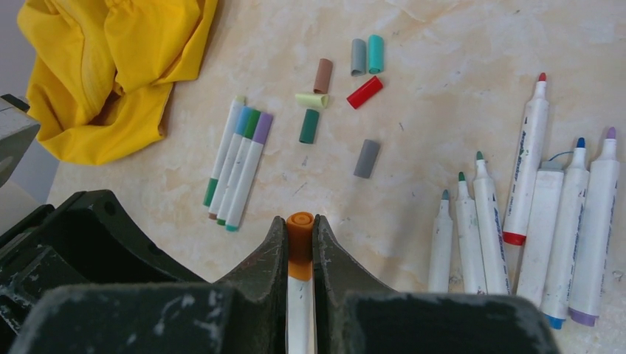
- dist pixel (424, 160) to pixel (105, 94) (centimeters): 41.9
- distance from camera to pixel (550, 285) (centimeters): 18.0
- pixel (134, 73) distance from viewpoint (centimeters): 38.4
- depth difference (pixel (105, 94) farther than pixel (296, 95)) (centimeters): 12.8
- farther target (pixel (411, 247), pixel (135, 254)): pixel (411, 247)
